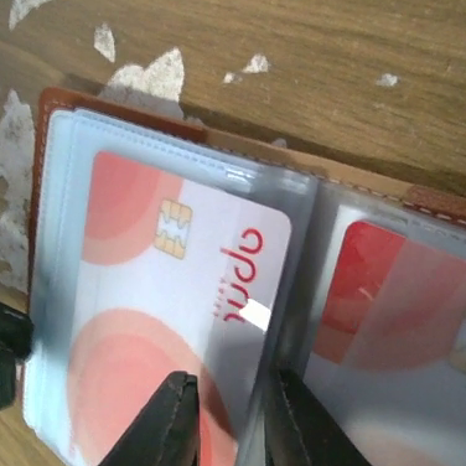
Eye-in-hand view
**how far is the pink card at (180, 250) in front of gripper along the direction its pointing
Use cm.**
1.7 centimeters

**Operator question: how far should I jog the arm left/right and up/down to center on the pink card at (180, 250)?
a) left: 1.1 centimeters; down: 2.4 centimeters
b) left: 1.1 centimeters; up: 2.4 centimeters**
b

